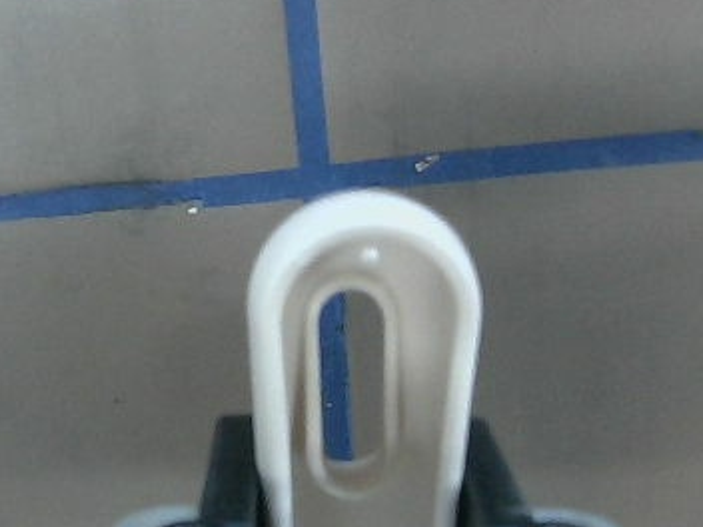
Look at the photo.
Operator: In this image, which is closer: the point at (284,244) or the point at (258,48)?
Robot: point at (284,244)
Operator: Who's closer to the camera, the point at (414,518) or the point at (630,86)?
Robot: point at (414,518)
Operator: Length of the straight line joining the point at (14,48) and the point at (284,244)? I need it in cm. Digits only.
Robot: 18.1
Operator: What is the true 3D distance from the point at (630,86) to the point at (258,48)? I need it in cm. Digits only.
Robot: 11.4
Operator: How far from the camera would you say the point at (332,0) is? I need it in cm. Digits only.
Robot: 27.7
